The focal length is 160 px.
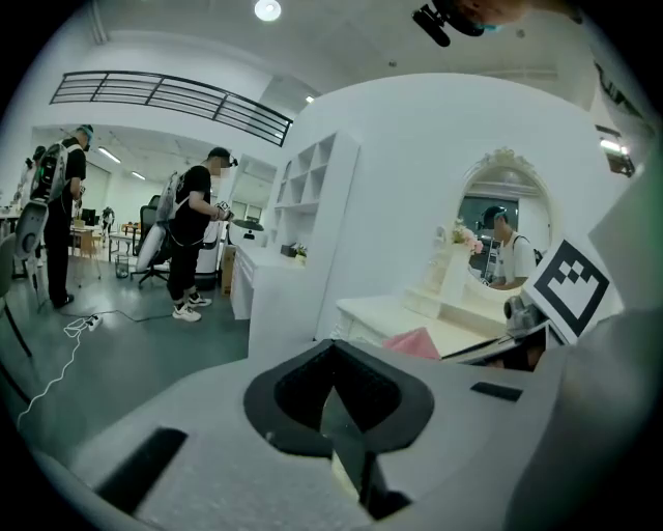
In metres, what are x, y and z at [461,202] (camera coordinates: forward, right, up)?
(0.604, 0.636, 0.292)

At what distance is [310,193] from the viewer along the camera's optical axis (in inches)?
50.83

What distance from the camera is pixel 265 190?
4.331 meters

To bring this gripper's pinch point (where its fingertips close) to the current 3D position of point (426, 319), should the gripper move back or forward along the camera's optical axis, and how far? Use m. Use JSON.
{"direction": "forward", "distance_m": 0.426}

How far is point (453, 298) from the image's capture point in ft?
1.736

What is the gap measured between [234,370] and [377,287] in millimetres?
951

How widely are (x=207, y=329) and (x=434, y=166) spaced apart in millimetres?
2098

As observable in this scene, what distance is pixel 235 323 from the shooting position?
1374mm

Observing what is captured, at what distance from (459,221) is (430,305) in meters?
0.374

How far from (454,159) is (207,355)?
6.647ft

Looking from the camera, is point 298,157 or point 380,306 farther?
point 298,157

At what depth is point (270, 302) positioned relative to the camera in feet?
3.311

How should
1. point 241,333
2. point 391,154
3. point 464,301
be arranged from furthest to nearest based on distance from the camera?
point 241,333
point 391,154
point 464,301

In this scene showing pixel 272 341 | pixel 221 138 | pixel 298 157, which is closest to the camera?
pixel 272 341

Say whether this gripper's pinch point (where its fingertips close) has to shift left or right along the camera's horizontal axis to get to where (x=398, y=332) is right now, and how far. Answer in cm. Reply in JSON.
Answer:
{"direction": "right", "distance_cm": 18.1}

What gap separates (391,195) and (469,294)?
0.721 m

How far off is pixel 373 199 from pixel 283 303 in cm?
97.4

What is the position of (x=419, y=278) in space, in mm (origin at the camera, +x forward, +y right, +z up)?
(757, 464, -84)

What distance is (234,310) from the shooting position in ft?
4.736

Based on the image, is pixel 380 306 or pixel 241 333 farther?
pixel 241 333

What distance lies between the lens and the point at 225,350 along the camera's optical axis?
0.994 m

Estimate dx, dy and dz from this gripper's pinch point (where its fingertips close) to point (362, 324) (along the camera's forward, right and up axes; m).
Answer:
(0.365, 0.092, -0.143)

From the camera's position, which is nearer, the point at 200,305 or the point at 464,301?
the point at 464,301

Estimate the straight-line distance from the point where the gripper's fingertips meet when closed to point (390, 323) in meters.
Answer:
0.410

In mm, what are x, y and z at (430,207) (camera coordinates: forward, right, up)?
(737, 538, 295)

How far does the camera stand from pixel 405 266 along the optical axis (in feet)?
2.696

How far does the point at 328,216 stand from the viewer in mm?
1142
